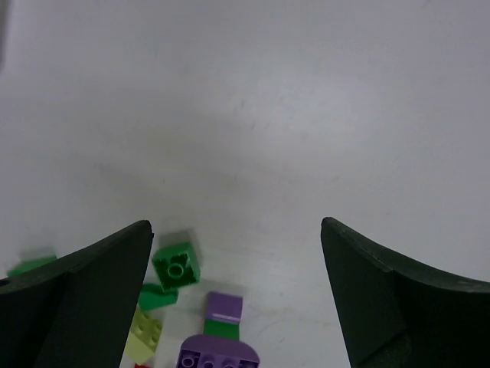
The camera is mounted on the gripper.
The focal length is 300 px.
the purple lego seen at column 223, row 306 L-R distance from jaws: Left: 1.5 cm.
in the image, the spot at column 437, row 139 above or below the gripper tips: Above.
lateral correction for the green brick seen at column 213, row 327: Left.
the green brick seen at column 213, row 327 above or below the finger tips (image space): Below.
